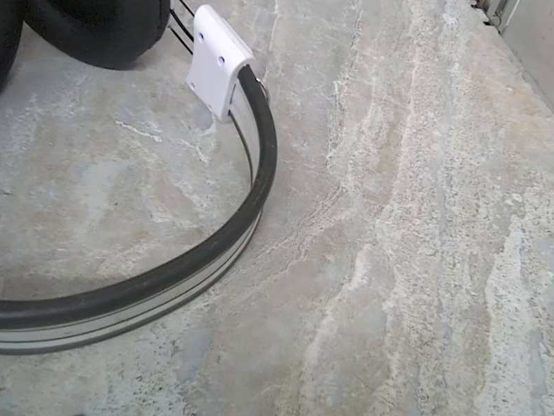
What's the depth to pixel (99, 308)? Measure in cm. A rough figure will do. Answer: I'd say 16 cm.
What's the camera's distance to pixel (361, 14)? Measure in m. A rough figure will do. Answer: Looks like 0.36 m.
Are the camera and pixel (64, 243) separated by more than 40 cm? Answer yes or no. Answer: no
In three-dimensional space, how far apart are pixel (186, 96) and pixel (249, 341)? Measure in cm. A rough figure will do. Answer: Estimated: 14 cm.
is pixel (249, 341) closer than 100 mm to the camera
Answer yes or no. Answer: no
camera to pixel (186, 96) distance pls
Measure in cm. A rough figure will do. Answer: It's roughly 28 cm from the lens.
